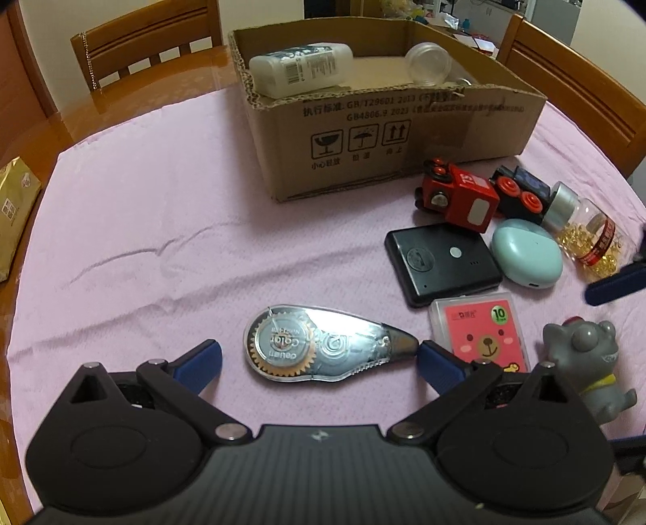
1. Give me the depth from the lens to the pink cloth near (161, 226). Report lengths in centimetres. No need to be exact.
19 centimetres
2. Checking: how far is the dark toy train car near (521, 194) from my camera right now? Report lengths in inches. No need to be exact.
7 inches
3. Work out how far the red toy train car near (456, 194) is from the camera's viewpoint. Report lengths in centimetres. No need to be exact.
17 centimetres
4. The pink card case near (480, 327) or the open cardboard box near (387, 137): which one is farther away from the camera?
the open cardboard box
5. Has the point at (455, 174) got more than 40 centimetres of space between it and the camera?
no
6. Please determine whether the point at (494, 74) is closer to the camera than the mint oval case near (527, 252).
no
